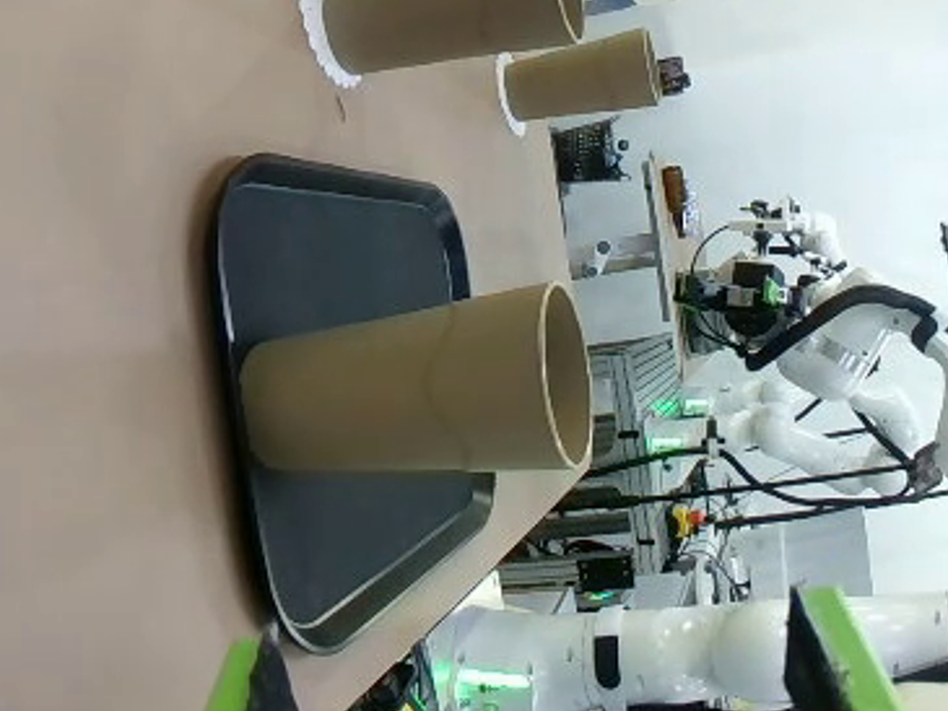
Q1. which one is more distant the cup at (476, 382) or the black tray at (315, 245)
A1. The black tray.

